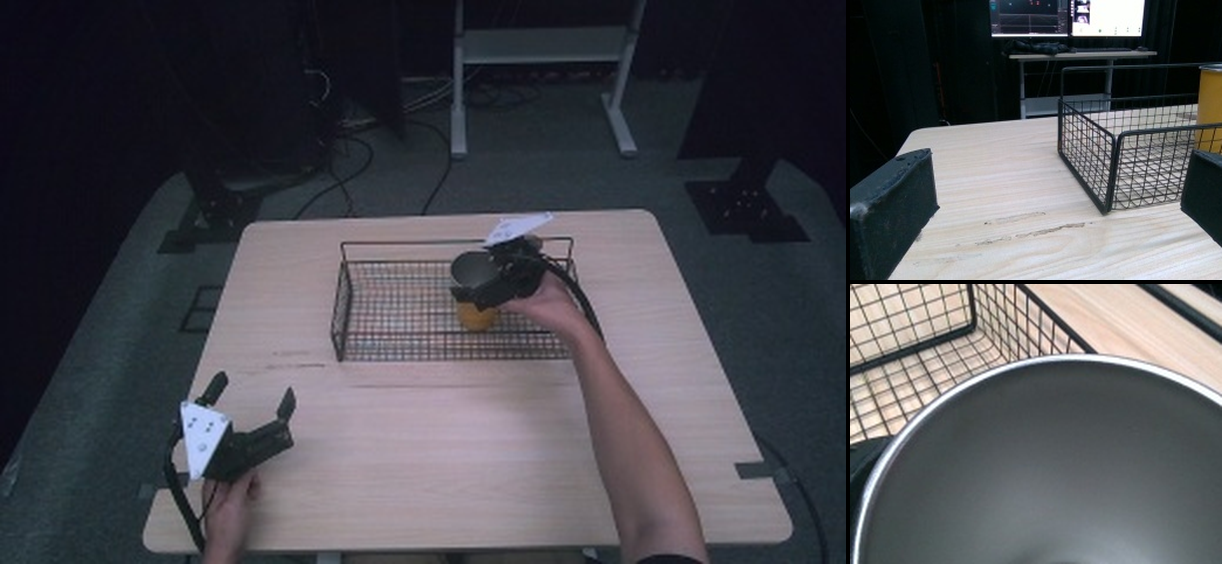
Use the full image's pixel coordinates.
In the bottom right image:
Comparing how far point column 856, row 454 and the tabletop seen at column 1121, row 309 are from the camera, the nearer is point column 856, row 454.
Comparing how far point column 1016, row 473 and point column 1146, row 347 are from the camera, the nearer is point column 1016, row 473.
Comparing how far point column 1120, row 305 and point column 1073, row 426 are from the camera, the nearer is point column 1073, row 426.
